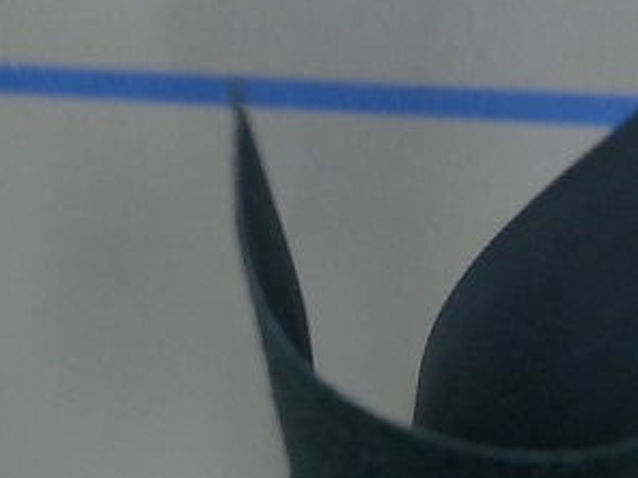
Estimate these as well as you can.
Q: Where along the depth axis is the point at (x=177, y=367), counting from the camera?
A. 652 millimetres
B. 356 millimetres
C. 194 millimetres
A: B
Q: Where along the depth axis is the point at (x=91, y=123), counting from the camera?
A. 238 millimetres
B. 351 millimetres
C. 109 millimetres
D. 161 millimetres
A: B
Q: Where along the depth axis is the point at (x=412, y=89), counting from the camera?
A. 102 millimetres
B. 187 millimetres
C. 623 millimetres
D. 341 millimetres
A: D
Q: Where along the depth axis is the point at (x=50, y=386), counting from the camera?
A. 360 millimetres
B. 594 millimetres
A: A
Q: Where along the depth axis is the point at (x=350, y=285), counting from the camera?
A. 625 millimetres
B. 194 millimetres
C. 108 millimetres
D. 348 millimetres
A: D
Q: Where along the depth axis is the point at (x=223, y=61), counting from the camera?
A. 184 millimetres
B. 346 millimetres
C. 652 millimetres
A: B
